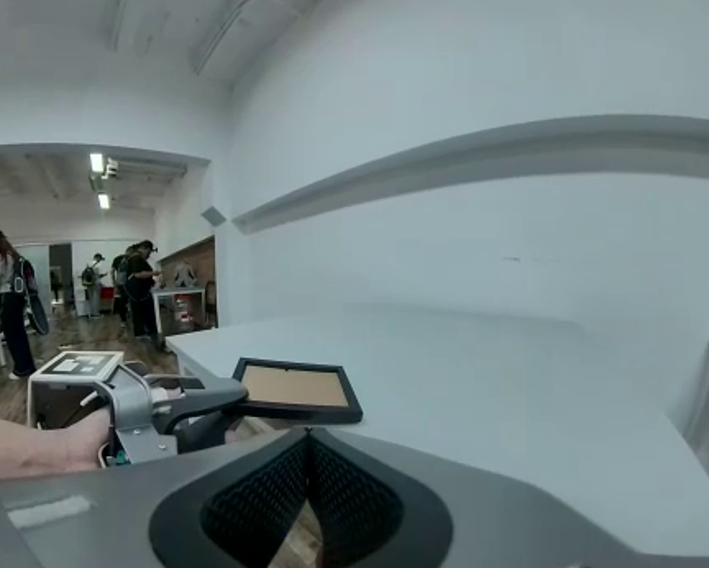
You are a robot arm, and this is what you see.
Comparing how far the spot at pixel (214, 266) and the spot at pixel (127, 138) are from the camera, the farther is the spot at pixel (214, 266).
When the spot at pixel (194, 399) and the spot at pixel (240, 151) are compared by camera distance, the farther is the spot at pixel (240, 151).
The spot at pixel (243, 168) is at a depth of 1.9 m.
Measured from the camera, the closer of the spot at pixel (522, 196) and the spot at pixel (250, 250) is the spot at pixel (522, 196).
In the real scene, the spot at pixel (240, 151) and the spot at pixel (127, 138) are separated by 1.0 m, point to point.
